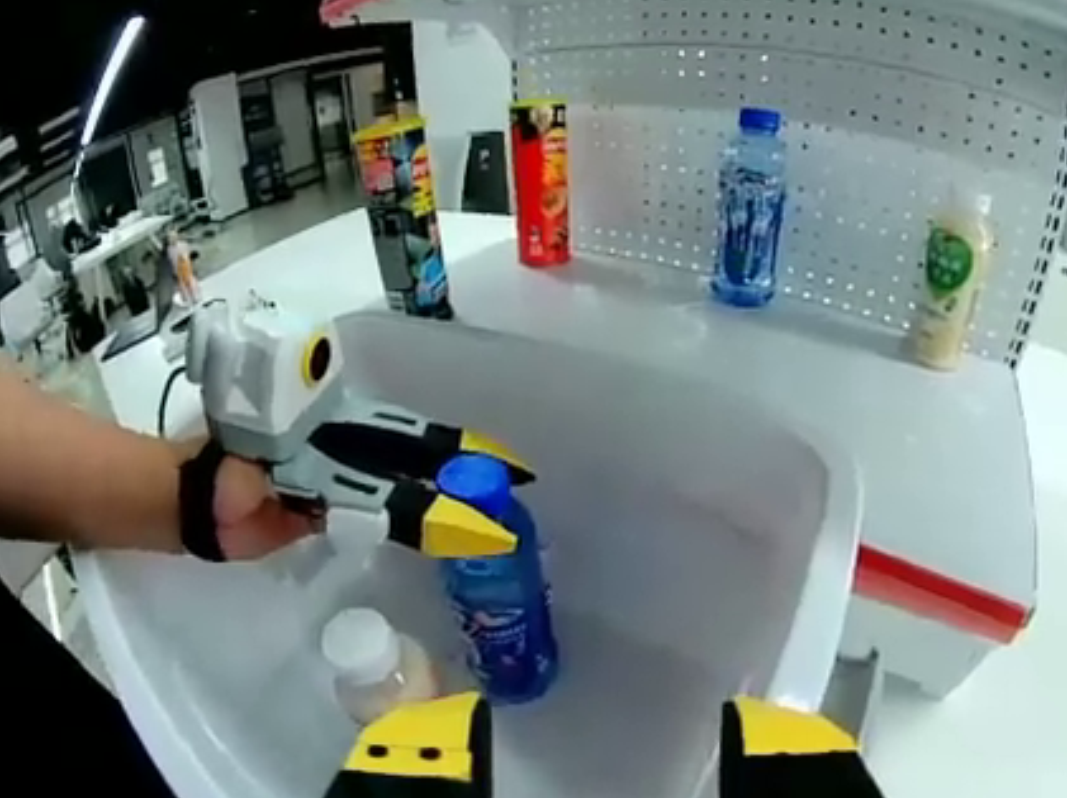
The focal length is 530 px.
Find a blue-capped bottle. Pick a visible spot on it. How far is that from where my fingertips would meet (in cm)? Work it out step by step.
Where the fingertips would meet: at (655, 661), depth ~ 12.8 cm
Blue-capped bottle: at (500, 594), depth ~ 29.9 cm
Ahead = object depth - fingertip depth = 29.9 - 12.8 = 17.1 cm
Right of the fingertips ~ -7.6 cm
Down from the fingertips ~ 3.2 cm
Straight-line distance = sqrt(ahead**2 + right**2 + down**2) = sqrt(17.1**2 + (-7.6)**2 + 3.2**2) = 19.0 cm
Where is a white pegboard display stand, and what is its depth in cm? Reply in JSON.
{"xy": [614, 19], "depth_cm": 49.5}
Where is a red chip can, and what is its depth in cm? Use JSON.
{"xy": [533, 120], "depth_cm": 51.8}
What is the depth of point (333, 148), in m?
5.525
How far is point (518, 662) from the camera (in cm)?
34.7
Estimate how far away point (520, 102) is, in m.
0.522
